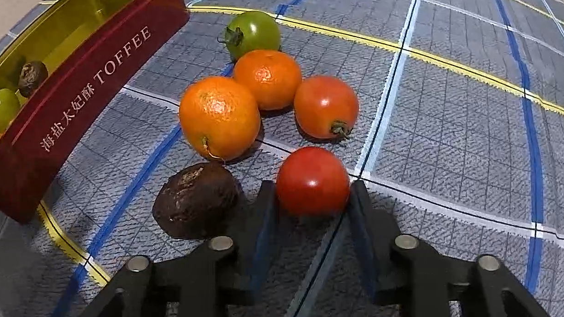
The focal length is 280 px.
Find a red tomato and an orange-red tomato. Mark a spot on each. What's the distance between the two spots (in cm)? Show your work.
Red tomato: pixel (312, 180), depth ≈ 10.3 cm
Orange-red tomato: pixel (326, 106), depth ≈ 13.1 cm
Difference in the image plane ≈ 2.9 cm
Depth difference = 13.1 - 10.3 = 2.8 cm
Distance = sqrt(difference in the image plane^2 + depth difference^2) = sqrt(2.9^2 + 2.8^2) = 4.0 cm
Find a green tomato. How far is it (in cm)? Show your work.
Position in the image: (253, 35)
Edges: (221, 42), (278, 26)
Size in the image = sqrt((278 - 221)^2 + (42 - 26)^2) = 59 px
Actual size ≈ 3.7 cm
Distance = focal length * actual size / size in the image = 280 * 3.7 / 59 = 17.6 cm
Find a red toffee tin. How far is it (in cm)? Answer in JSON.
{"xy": [84, 99], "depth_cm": 14.6}
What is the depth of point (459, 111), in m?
0.16
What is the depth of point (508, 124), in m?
0.15
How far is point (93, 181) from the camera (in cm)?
12.7
